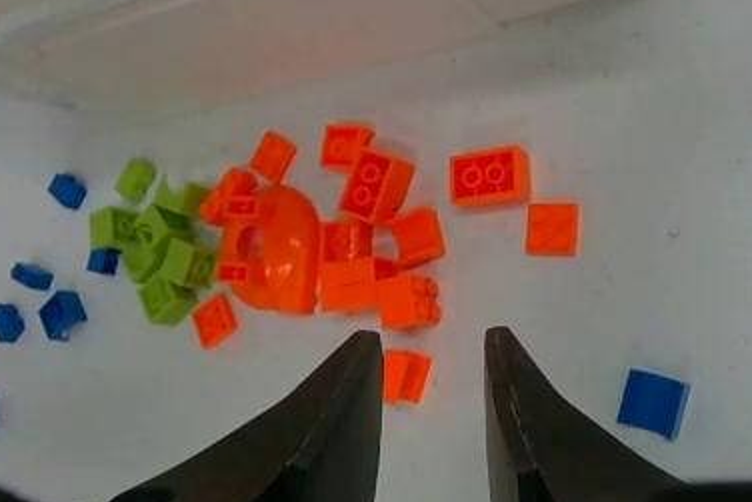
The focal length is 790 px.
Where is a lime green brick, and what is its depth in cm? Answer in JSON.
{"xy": [165, 303], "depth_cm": 30.4}
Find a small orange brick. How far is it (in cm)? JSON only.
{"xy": [551, 223], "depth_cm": 24.5}
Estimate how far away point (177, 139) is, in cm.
33.1
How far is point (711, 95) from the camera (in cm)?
23.1
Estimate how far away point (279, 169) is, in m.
0.299
